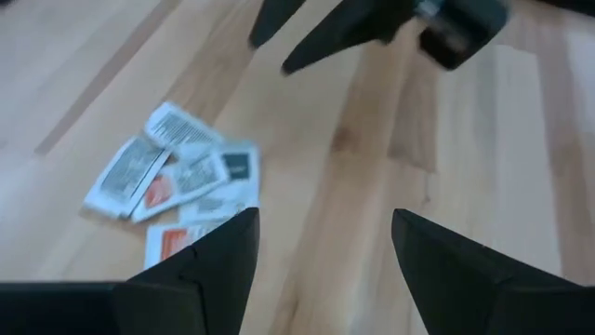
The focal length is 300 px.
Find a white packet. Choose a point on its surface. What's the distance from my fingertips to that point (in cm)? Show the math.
Where the fingertips would meet: pixel (326, 219), depth ~ 10.9 cm
White packet: pixel (123, 182), depth ~ 19.1 cm
Ahead = object depth - fingertip depth = 19.1 - 10.9 = 8.2 cm
Right of the fingertips ~ -12.2 cm
Down from the fingertips ~ -0.9 cm
Straight-line distance = sqrt(ahead**2 + right**2 + down**2) = sqrt(8.2**2 + (-12.2)**2 + (-0.9)**2) = 14.7 cm
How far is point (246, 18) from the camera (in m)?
0.286
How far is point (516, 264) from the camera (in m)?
0.065
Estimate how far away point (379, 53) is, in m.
0.284
